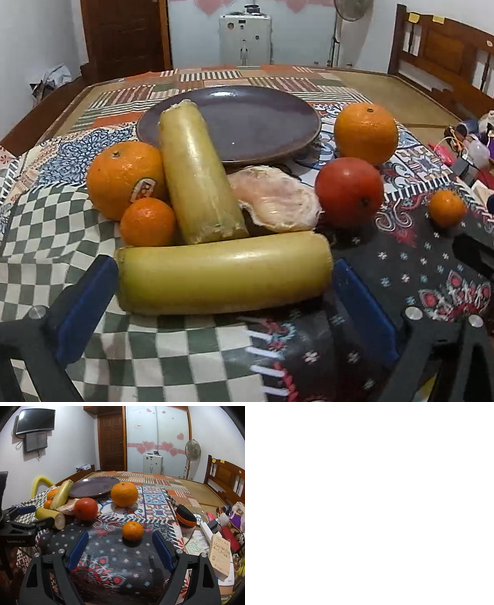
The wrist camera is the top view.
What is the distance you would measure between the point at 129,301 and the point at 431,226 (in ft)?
0.74

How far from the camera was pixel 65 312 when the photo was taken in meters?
0.06

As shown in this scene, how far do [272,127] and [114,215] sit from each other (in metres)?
0.19

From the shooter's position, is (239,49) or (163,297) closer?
(163,297)

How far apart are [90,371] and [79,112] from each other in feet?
3.30

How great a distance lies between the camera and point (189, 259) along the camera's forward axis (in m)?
0.11

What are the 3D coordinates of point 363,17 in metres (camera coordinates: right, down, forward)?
(0.941, -1.384, 1.481)

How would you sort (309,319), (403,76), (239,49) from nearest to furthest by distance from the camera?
(309,319), (403,76), (239,49)

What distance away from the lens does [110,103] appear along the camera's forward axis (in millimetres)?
856

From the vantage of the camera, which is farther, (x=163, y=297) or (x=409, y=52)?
(x=409, y=52)

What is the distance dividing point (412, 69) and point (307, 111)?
156.1 centimetres

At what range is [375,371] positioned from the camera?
0.318 ft

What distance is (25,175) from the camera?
221mm

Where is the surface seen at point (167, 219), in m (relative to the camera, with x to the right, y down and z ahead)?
(-0.045, 0.011, 0.142)

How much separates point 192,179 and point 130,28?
107.87 inches

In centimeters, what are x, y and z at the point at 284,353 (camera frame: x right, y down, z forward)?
(1.9, 7.4, 10.9)

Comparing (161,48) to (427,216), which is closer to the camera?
(427,216)

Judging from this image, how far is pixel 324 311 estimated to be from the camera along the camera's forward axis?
0.412 ft

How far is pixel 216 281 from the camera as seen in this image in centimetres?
11.2

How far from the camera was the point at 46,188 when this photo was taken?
191mm

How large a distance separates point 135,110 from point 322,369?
0.90 meters

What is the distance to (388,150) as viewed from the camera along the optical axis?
0.702ft

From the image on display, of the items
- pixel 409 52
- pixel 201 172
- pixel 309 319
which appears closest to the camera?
pixel 309 319
